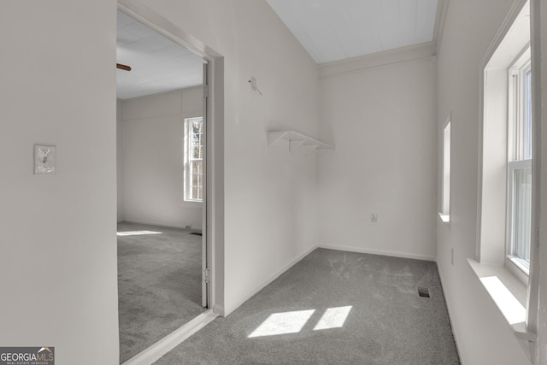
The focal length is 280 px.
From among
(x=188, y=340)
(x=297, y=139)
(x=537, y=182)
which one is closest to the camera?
(x=537, y=182)

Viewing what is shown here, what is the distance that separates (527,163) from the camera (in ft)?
3.58

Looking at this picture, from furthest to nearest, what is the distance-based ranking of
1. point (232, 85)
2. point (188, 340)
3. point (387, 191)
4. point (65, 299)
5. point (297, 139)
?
point (387, 191) → point (297, 139) → point (232, 85) → point (188, 340) → point (65, 299)

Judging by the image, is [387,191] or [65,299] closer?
[65,299]

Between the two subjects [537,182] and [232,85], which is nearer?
[537,182]

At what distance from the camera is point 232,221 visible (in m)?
2.40

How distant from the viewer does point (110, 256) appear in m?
1.44

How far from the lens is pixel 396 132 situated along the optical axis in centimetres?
404

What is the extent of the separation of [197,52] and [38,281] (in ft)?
5.97

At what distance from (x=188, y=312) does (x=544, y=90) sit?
8.33ft

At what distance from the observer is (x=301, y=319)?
7.45 ft

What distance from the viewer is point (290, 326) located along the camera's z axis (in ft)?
7.06

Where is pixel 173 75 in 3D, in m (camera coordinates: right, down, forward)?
(-1.81, -1.94, 5.01)

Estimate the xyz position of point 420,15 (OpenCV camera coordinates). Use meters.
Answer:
(1.65, -1.88, 3.11)

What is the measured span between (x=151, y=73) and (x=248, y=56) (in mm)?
3041

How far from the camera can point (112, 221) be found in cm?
145

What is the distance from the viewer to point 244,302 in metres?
2.57

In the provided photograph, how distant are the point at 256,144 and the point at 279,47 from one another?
132 cm

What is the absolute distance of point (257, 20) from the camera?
2.78m

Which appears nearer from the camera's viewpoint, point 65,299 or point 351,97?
point 65,299

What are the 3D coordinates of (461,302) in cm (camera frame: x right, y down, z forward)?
(122, 77, 179)

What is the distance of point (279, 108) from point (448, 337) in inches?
103

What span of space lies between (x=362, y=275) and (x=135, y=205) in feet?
17.8
